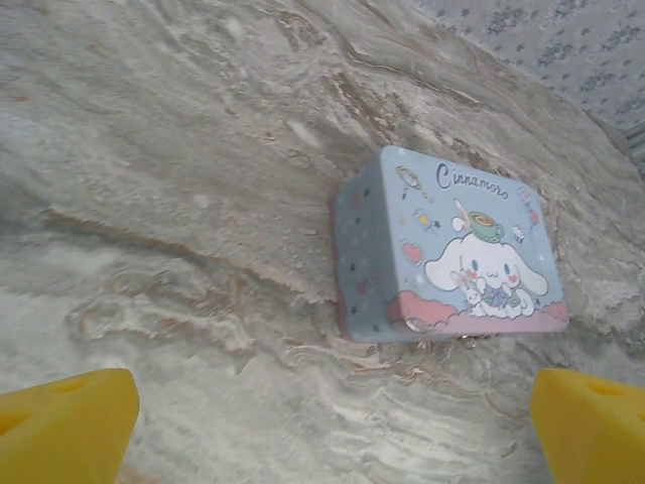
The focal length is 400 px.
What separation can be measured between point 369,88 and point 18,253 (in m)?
0.328

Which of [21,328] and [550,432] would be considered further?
[21,328]

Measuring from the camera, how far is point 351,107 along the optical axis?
0.377m

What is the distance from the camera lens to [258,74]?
33.2cm

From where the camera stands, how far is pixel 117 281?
0.743ft

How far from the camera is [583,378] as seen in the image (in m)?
0.082

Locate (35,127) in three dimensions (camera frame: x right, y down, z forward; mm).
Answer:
(-168, -67, 230)

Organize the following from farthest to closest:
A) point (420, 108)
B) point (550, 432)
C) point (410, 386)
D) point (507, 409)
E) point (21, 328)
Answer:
1. point (420, 108)
2. point (507, 409)
3. point (410, 386)
4. point (21, 328)
5. point (550, 432)

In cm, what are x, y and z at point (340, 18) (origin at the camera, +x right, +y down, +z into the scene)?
(2.1, -23.5, 41.3)

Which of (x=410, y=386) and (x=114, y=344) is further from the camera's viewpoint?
(x=410, y=386)

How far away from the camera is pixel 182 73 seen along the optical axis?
0.294m

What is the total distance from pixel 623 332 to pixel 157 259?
1.849 feet

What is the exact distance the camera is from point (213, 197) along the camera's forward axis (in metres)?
0.274

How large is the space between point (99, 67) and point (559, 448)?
312mm

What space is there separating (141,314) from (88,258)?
43 millimetres

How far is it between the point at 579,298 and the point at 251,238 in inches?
16.62

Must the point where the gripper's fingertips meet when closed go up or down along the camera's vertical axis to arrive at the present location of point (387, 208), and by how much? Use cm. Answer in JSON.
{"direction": "up", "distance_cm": 5.6}

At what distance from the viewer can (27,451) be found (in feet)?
0.206

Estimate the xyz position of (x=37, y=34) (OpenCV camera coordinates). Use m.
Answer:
(-0.179, -0.131, 0.248)

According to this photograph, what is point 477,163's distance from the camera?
0.457 meters

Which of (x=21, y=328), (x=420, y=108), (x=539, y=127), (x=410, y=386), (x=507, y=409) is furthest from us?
(x=539, y=127)

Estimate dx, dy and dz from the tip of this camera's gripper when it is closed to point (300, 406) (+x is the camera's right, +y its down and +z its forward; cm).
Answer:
(-1.5, 7.3, 16.5)

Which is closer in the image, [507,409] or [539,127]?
[507,409]

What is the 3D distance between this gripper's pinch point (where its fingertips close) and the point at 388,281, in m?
0.156

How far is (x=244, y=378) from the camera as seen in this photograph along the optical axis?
0.245 m

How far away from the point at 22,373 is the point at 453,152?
0.418 metres

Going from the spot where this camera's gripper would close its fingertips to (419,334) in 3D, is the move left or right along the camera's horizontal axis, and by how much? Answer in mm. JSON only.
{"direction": "right", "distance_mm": 58}
